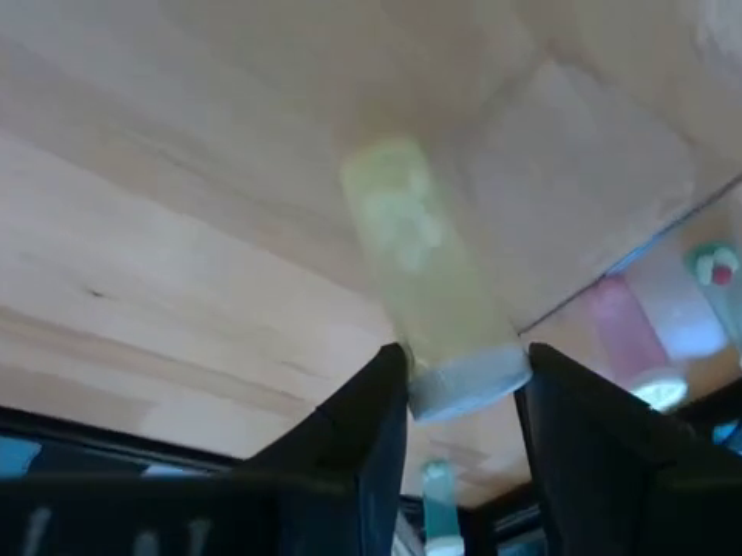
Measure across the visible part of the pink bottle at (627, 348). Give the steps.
Physical size ≈ 2.4 cm
Endpoints: (607, 361), (654, 332)
Size in pixels = √((654 − 607)² + (361 − 332)²) = 55 px
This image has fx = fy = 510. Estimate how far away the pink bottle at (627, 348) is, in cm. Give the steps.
Depth = focal length × physical size / size in pixels = 510 × 2.4 / 55 = 22.3 cm
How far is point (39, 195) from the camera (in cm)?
18.4
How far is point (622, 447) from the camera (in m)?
0.068
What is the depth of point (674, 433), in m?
0.066
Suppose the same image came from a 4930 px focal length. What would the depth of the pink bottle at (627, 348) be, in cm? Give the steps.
Depth = focal length × physical size / size in pixels = 4930 × 2.4 / 55 = 215.1 cm
